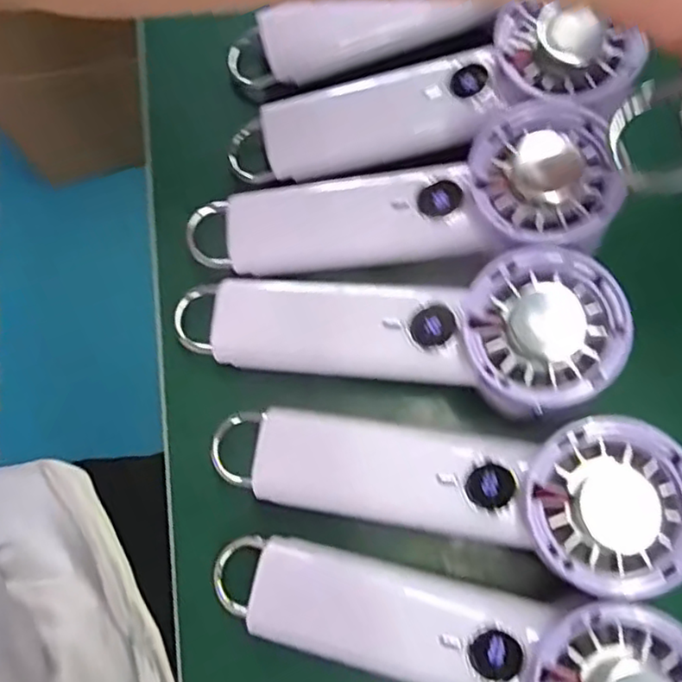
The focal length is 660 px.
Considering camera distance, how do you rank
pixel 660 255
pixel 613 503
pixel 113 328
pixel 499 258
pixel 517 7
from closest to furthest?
pixel 613 503, pixel 499 258, pixel 517 7, pixel 660 255, pixel 113 328

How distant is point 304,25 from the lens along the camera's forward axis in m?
0.341

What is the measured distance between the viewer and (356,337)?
0.957 ft

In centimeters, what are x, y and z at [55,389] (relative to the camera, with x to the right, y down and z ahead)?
(-50.2, 8.6, 116.5)

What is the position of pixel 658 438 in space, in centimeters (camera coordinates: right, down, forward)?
(11.8, 3.6, 24.7)

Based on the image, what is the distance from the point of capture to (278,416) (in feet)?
0.968

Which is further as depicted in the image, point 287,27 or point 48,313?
point 48,313

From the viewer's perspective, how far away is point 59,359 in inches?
46.24

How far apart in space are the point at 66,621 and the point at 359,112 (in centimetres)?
31.6

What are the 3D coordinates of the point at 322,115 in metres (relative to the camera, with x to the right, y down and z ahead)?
(-0.009, -0.112, 0.329)

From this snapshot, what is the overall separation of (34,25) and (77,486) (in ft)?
2.184

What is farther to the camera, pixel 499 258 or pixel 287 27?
pixel 287 27

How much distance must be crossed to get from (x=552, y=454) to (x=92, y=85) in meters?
0.910

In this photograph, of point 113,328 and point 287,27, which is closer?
point 287,27

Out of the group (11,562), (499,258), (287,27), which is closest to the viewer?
(499,258)

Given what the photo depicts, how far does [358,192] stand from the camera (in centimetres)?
31.1

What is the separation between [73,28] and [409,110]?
2.312ft

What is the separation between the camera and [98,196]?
1.223m

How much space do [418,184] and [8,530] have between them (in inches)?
12.36

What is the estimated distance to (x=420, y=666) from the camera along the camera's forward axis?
0.255m

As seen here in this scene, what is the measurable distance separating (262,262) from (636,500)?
18.9cm

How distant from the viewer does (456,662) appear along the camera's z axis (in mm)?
251

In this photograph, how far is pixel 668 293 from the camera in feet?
1.493
